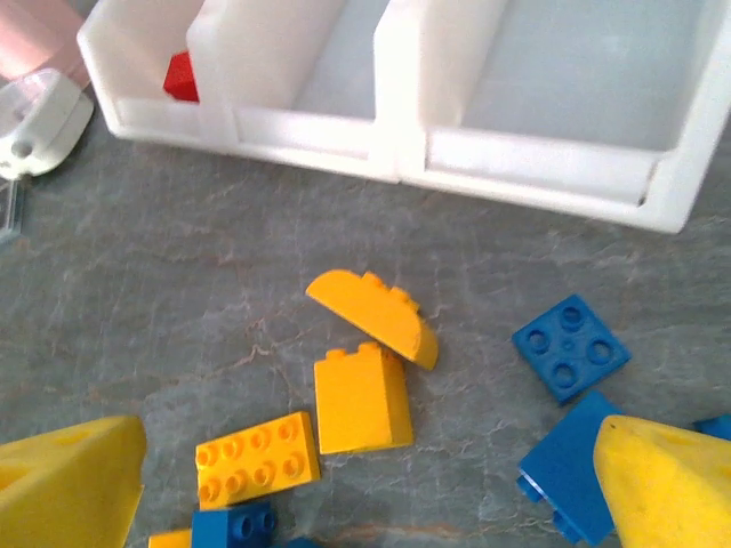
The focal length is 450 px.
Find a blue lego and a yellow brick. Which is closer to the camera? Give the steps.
Blue lego: at (572, 351), depth ≈ 17.1 cm
Yellow brick: at (270, 457), depth ≈ 21.3 cm
Depths: 17.1 < 21.3
Closer: blue lego
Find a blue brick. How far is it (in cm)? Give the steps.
Pixel: (244, 525)
Opposite edges: (192, 525), (275, 525)
Size in the image = 275 - 192 = 83 px
Real size ≈ 3.7 cm
Distance = focal length × real size / size in the image = 450 × 3.7 / 83 = 20.1 cm
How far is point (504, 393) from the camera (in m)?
0.194
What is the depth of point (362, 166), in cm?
22.5
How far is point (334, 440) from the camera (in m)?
0.183
